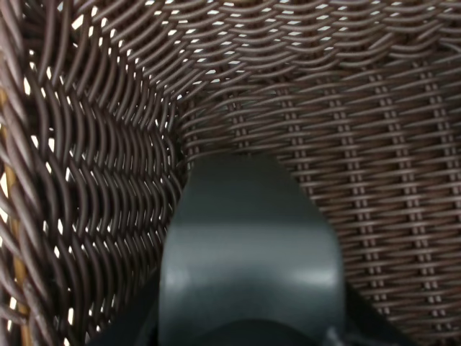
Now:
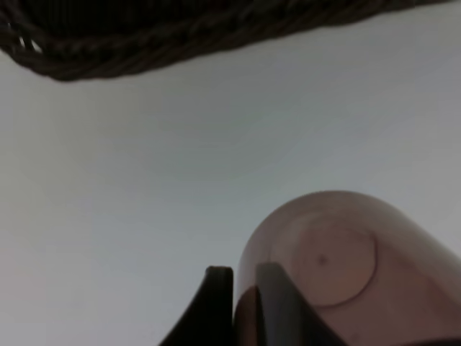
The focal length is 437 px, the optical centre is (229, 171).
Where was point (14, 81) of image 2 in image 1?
out of view
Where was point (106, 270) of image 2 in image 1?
out of view
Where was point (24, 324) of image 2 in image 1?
out of view
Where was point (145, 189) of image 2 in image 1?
out of view
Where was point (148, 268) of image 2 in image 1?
out of view
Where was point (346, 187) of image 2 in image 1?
out of view
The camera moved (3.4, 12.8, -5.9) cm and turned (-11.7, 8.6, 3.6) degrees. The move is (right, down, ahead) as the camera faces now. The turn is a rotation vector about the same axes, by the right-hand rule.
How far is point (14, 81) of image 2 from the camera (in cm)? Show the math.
In image 1: out of view, so can't triangulate
Estimated depth ≈ 26.6 cm
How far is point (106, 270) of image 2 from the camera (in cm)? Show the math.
In image 1: out of view, so can't triangulate
Estimated depth ≈ 28.2 cm
